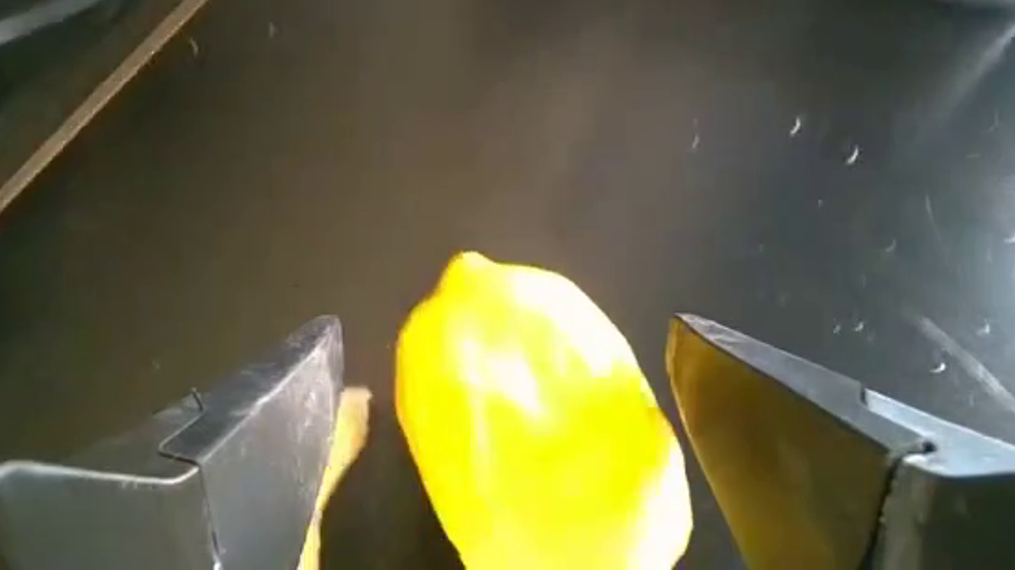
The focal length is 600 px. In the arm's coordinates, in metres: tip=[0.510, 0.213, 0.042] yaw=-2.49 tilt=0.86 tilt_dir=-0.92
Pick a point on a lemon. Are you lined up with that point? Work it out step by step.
Lemon: at (541, 413)
Where the gripper would land, going straight down: (518, 342)
Gap right in the image ≈ 0.003 m
Gap up in the image ≈ -0.014 m
Image right, in the arm's axes = (cos(yaw), sin(yaw)) = (cos(-2.49), sin(-2.49)) = (-0.795, -0.606)
Image up, in the arm's axes = (-sin(yaw), cos(yaw)) = (0.606, -0.795)
Move = gap right × image right + gap up × image up = 0.003 × (-0.795, -0.606) + (-0.014) × (0.606, -0.795) = (-0.011, 0.009) m
New position = tip + move = (0.510, 0.213) + (-0.011, 0.009) = (0.499, 0.222) m
Length of the move = √((-0.011)² + 0.009²) = 0.014 m
Lined up (within 0.02 m)? 0.014 < 0.02, so yes
